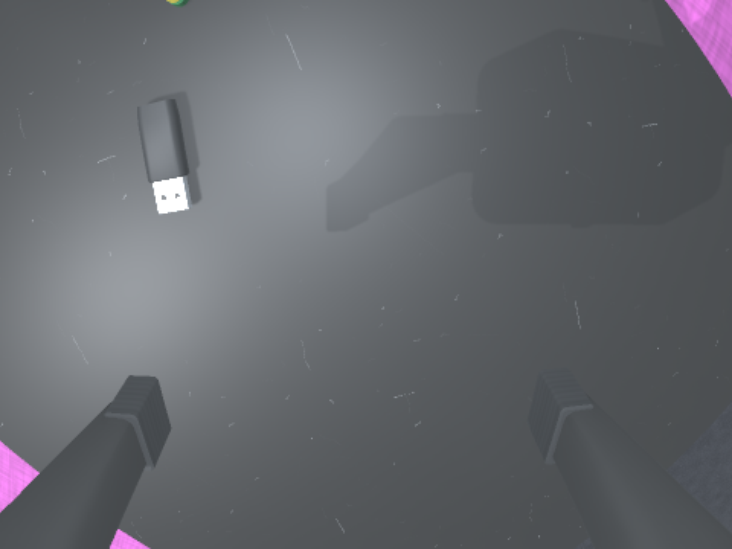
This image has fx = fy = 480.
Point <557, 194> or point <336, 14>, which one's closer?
Point <336, 14>, by the look of it.
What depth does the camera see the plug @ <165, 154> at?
It's about 150 mm away.
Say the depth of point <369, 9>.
Maybe 148 mm.
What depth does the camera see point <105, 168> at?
It's roughly 158 mm from the lens.
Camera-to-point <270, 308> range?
179 mm or so.
